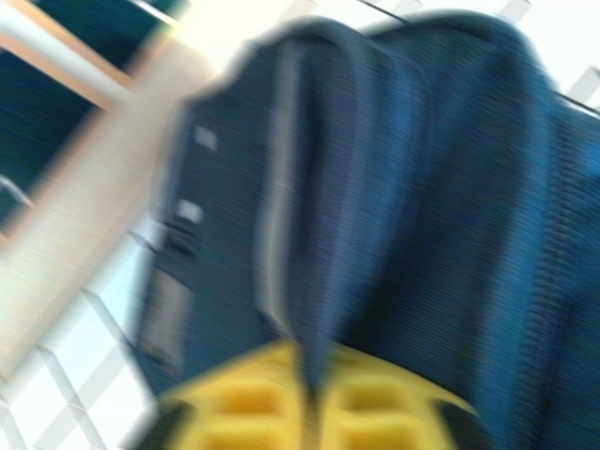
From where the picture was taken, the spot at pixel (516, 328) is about 75 mm away.
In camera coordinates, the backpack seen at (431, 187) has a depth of 90 mm.
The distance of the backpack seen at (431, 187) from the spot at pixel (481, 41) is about 40 mm.
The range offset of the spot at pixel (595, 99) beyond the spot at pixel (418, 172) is 241 mm.
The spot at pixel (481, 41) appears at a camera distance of 93 mm.
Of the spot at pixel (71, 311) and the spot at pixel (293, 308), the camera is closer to the spot at pixel (293, 308).
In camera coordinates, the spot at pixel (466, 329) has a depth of 74 mm.
